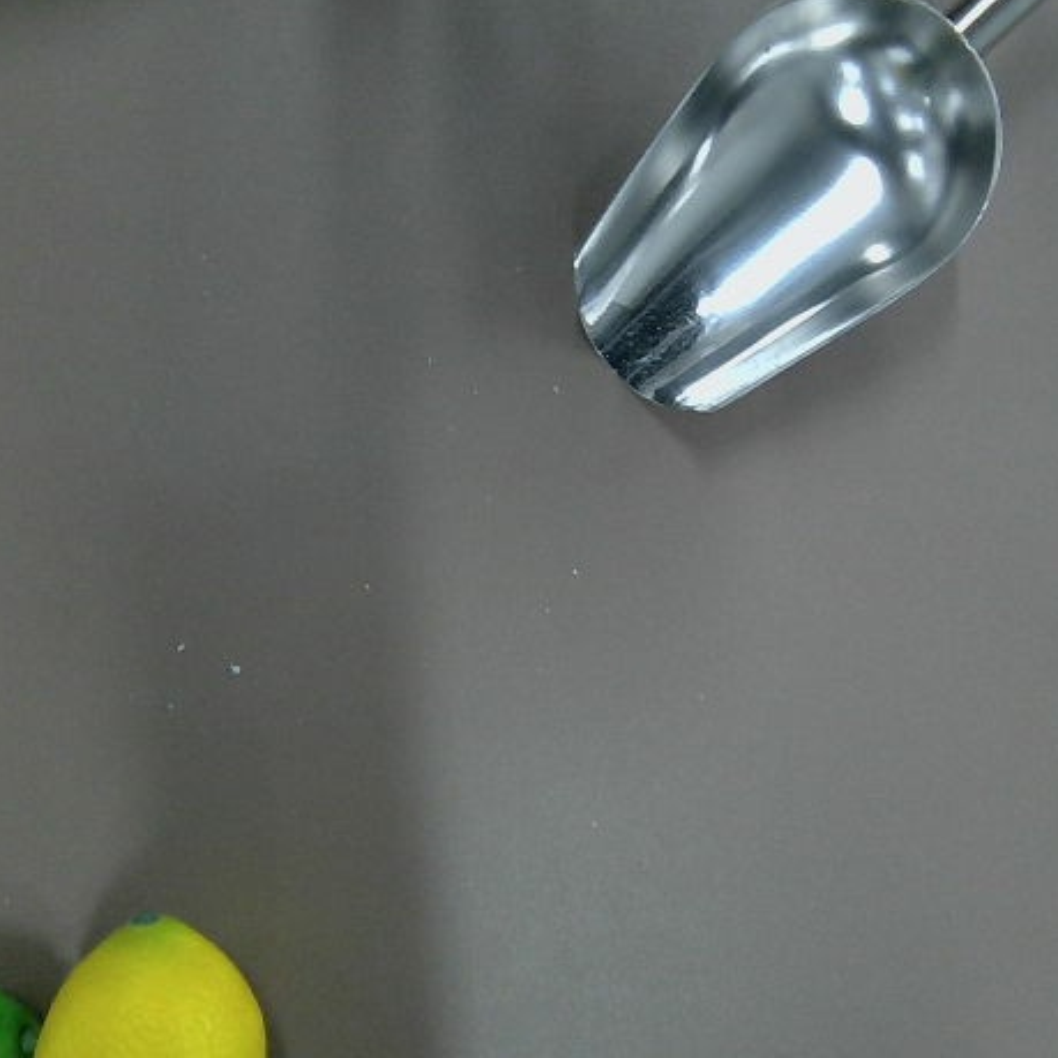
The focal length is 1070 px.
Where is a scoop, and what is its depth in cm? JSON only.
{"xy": [821, 171], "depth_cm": 35.3}
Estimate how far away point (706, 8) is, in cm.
37.4
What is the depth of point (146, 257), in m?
0.360
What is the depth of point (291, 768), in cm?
36.2
